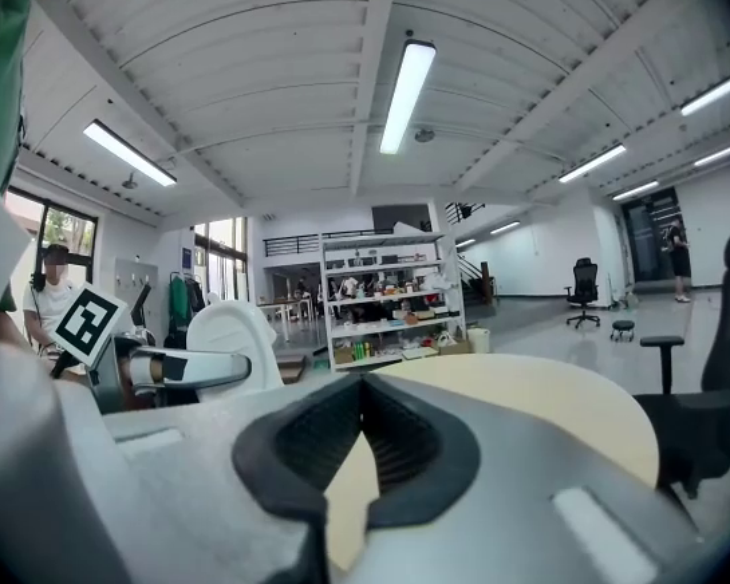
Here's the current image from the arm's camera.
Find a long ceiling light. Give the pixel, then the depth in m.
(x=406, y=93), 1.05 m
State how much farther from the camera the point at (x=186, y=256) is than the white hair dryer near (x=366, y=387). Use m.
I don't see a white hair dryer.
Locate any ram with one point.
I can't spot any ram.
